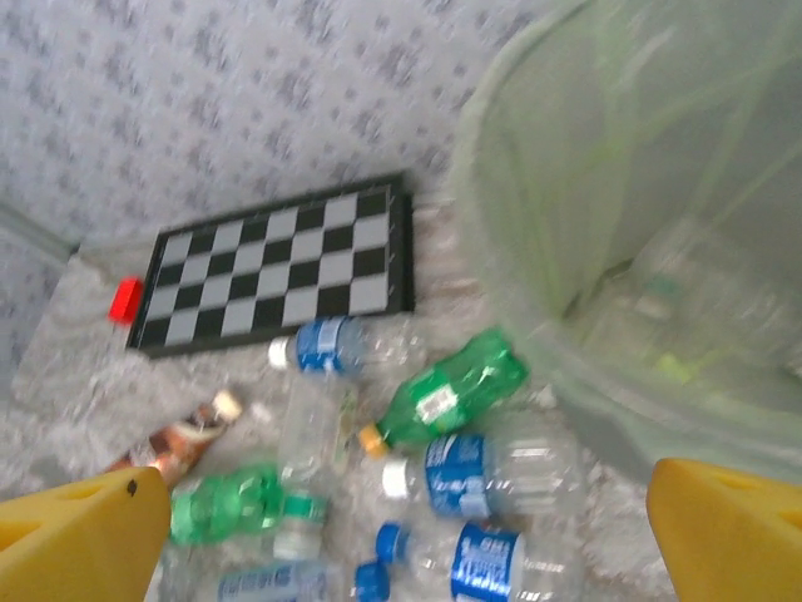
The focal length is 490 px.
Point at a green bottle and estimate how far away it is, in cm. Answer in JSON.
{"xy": [238, 502], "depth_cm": 43.0}
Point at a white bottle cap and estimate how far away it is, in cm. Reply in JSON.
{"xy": [394, 475], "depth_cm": 40.8}
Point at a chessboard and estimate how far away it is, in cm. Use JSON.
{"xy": [243, 276], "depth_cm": 58.3}
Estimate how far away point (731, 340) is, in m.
0.41
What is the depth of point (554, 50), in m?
0.26
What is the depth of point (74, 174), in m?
0.67
